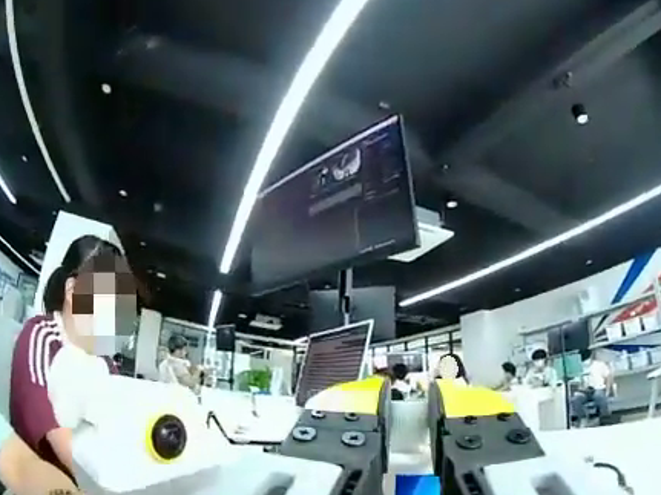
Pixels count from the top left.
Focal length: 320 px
What is the distance between the camera and the surface at 647,59 (metres)?
That's 1.31 m.
What's the z-distance of the surface at 321,92 from the camera (metres)?
2.59 m.
Does the camera see the surface at 494,150 at a greater distance than the surface at 194,149?
no
the surface at 485,229 further than 2.4 m from cam
yes
